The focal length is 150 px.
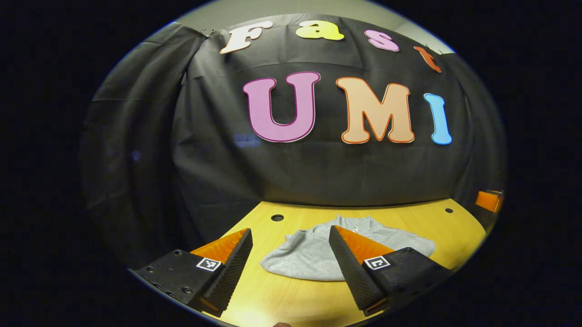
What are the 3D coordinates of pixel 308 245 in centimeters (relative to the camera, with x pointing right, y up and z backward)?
(5.1, -26.1, -36.0)

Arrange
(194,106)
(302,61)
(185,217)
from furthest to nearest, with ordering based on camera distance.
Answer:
(185,217) → (194,106) → (302,61)

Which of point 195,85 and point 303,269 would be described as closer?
point 303,269

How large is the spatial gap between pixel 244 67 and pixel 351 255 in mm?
680

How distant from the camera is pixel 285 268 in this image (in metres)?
0.274

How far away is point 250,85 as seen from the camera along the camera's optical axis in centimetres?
45.7

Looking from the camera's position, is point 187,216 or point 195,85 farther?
point 187,216

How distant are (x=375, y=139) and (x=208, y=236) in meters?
0.940

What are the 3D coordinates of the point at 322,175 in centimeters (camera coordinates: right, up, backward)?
(11.8, -4.4, -53.6)

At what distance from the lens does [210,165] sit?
55.4cm

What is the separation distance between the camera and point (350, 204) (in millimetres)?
567

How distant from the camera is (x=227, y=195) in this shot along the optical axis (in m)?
0.590

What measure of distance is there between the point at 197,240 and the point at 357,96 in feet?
3.635

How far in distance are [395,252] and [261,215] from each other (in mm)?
578

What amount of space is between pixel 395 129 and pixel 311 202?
0.484 m

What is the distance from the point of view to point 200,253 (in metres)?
0.074

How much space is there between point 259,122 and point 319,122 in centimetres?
21.5

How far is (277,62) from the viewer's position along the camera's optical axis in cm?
42.3

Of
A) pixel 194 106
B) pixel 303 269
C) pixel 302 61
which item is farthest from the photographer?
pixel 194 106

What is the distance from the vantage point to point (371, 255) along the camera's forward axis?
0.248 feet

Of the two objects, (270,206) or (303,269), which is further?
(270,206)

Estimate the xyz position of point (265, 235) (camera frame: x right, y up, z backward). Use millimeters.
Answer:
(-89, -278, -448)

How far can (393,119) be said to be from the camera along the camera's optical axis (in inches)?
16.62
